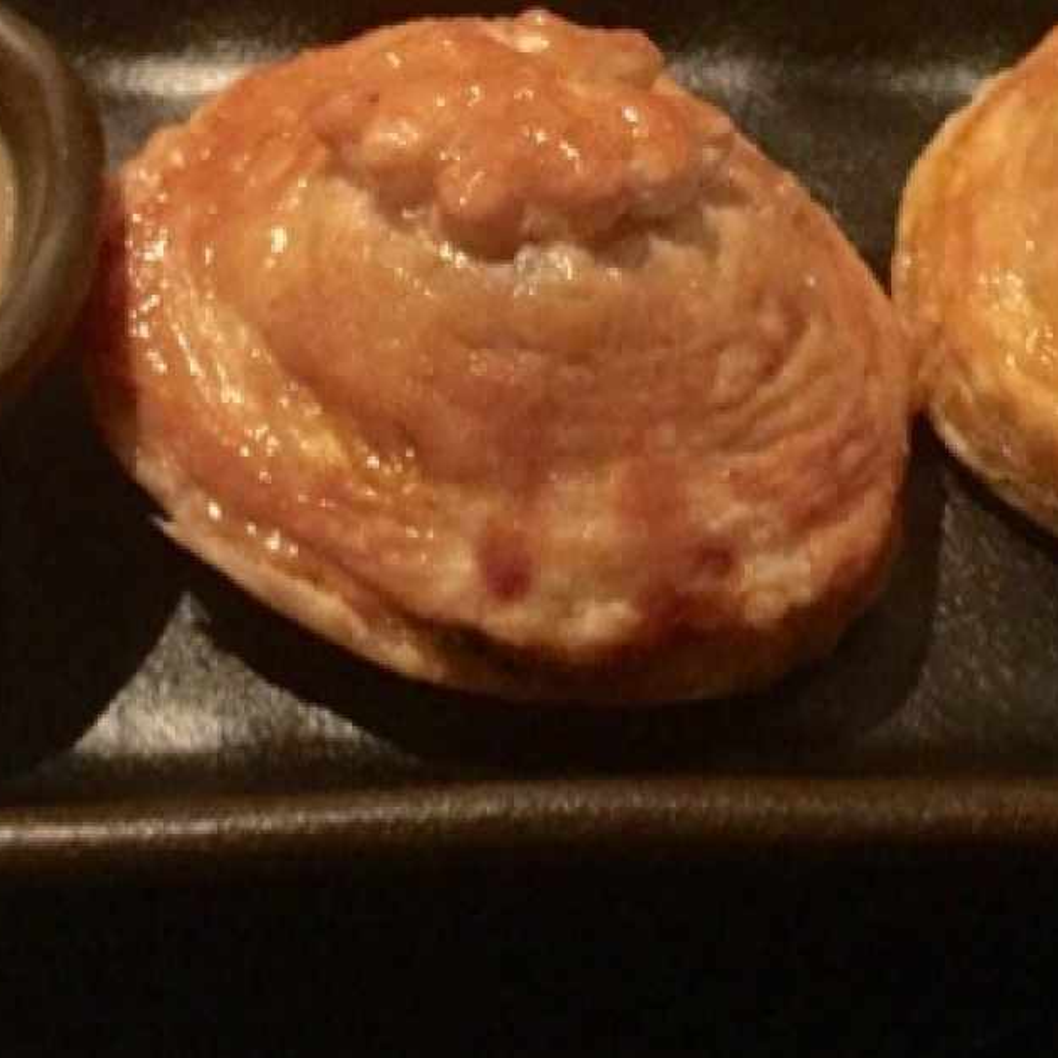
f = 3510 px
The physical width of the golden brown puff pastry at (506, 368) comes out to 7.9 cm.
